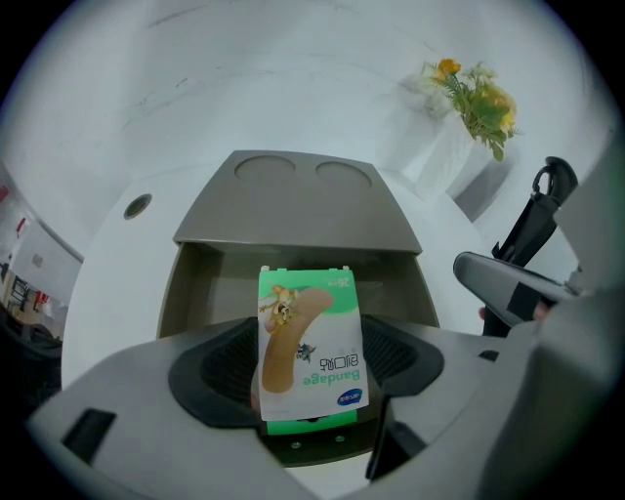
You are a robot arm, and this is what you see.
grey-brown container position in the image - [292, 200]
